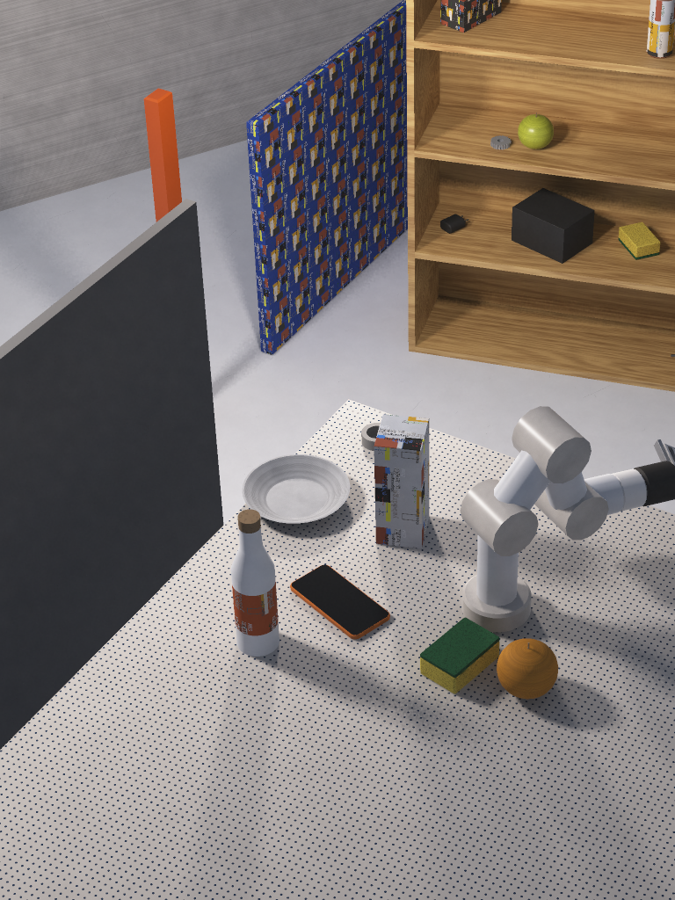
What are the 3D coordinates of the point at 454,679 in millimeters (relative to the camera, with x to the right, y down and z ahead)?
(158, 310, 2652)

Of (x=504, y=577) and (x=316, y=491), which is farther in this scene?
(x=316, y=491)

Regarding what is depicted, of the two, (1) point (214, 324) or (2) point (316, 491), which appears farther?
(1) point (214, 324)

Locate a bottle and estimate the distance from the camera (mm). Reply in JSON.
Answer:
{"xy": [254, 590], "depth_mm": 2660}

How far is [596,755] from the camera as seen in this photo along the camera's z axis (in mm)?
2578

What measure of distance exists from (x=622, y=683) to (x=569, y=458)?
12.57 inches

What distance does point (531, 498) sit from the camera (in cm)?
265.7

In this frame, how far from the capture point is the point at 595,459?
4.29 meters

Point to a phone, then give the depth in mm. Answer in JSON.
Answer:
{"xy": [340, 601], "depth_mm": 2809}

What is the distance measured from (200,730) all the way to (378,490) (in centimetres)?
45.4

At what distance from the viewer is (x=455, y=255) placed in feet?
14.55

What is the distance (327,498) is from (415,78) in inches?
58.40

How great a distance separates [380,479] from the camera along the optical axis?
9.302 feet

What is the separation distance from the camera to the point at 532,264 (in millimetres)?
4394

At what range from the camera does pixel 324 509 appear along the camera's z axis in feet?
9.74

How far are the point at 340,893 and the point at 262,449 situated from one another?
202.1 centimetres

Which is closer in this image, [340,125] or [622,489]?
[622,489]

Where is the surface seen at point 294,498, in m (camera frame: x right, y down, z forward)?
(-0.065, 0.074, 2.996)

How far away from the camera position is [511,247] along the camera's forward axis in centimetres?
445.3
